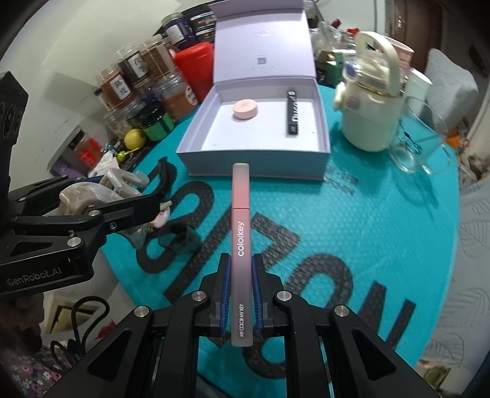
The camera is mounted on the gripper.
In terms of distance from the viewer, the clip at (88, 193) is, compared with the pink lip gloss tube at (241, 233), closer.
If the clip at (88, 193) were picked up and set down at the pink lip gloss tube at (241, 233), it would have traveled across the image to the right.
